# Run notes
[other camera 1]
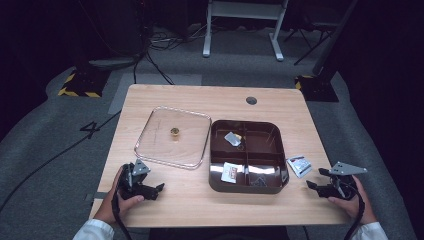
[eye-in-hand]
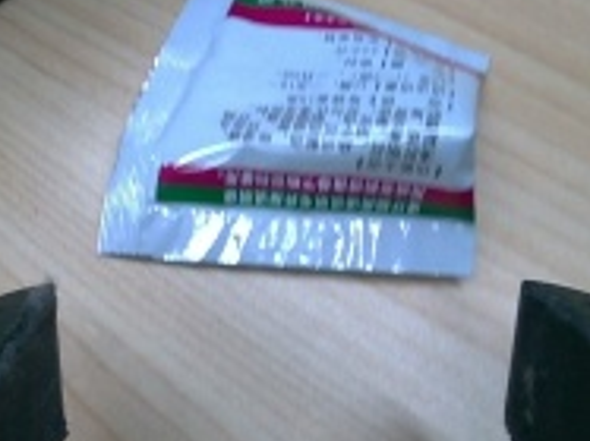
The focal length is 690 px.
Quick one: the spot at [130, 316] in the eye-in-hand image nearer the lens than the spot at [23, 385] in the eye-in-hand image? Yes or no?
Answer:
no
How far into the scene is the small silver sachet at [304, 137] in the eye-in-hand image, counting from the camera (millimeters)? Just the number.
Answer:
129
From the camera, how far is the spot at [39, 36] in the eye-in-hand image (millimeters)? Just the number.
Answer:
156
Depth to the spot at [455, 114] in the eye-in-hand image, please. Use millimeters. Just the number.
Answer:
128
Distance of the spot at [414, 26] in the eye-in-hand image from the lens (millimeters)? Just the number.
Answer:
174
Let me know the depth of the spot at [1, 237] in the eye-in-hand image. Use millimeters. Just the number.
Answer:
128
